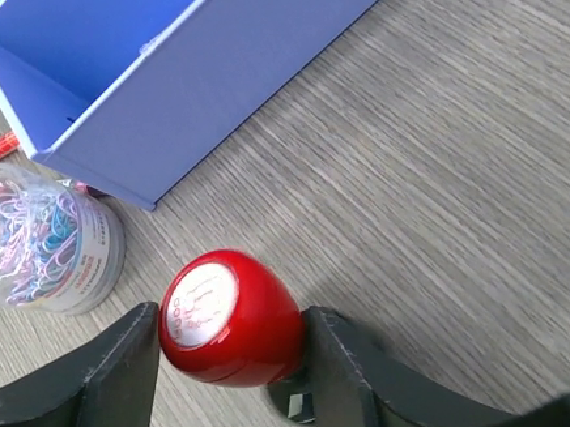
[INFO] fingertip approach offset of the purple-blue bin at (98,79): 14.8 centimeters.
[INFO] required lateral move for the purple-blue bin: Left.
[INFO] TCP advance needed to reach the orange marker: 14.7 centimeters.
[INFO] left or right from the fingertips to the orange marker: Left.
